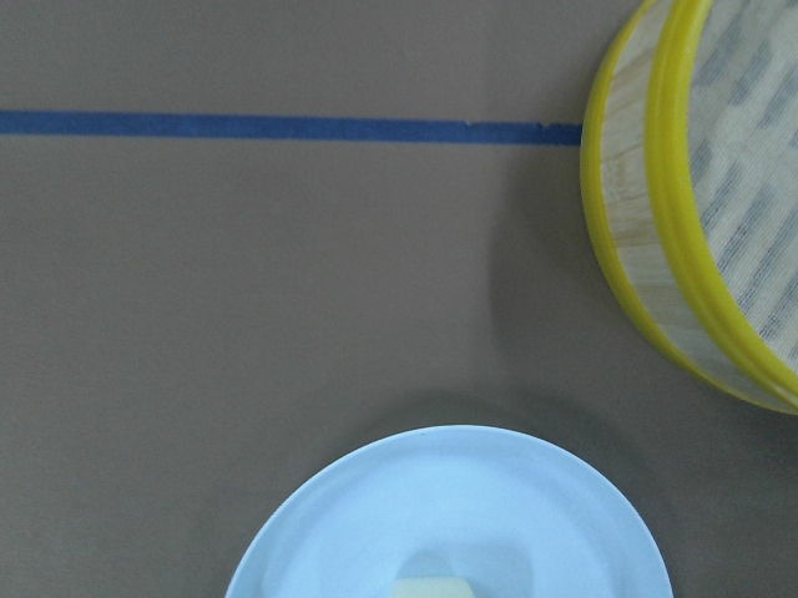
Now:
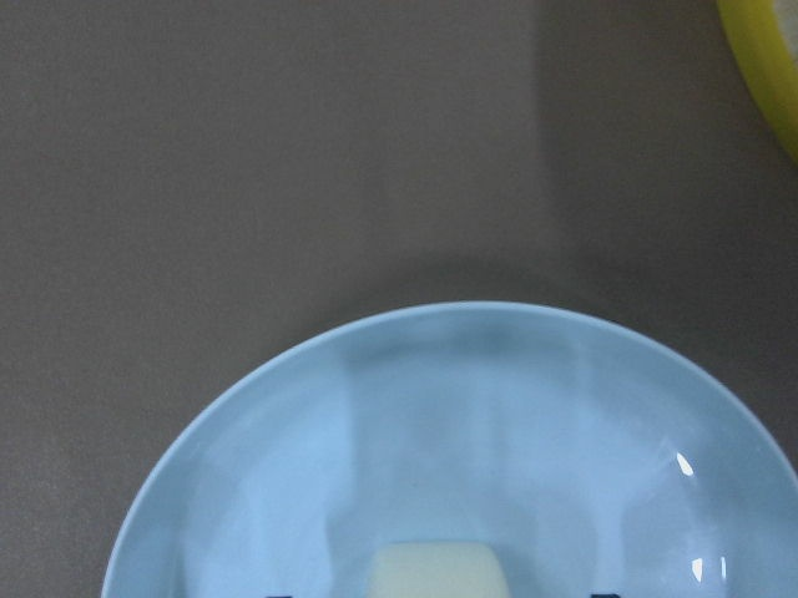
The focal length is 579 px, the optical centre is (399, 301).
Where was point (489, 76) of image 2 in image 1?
[463, 285]
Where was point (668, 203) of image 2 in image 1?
[571, 359]
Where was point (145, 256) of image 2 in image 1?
[250, 392]
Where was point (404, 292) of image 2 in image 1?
[411, 414]
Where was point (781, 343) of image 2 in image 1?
[644, 445]
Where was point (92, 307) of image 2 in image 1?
[214, 424]
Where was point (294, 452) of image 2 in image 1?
[340, 518]
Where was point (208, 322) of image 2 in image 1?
[287, 433]
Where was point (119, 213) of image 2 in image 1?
[235, 366]
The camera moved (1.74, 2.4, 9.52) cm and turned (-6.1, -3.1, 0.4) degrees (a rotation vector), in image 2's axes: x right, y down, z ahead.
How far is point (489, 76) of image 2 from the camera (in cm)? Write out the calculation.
In image 1: (463, 285)
Lens distortion: small
With the camera's turn undone = (463, 285) rotated by (6.1, 3.1, -0.4) degrees = (495, 222)
Disparity in y = 222 - 76 = 146 px
Pixels from centre = 222 - 301 = -79 px
Depth = (focal length * move down - pixels from centre * move ahead) / disparity = (579 * 2.4 - (-79) * 9.52) / 146 = (1389.6 - (-752.08)) / 146 = 2141.68 / 146 = 14.7 cm
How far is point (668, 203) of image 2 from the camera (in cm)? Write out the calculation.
In image 1: (571, 359)
Lens distortion: small
With the camera's turn undone = (571, 359) rotated by (6.1, 3.1, -0.4) degrees = (605, 296)
Disparity in y = 296 - 203 = 93 px
Pixels from centre = 296 - 301 = -5 px
Depth = (focal length * move down - pixels from centre * move ahead) / disparity = (579 * 2.4 - (-5) * 9.52) / 93 = (1389.6 - (-47.6)) / 93 = 1437.2 / 93 = 15.5 cm
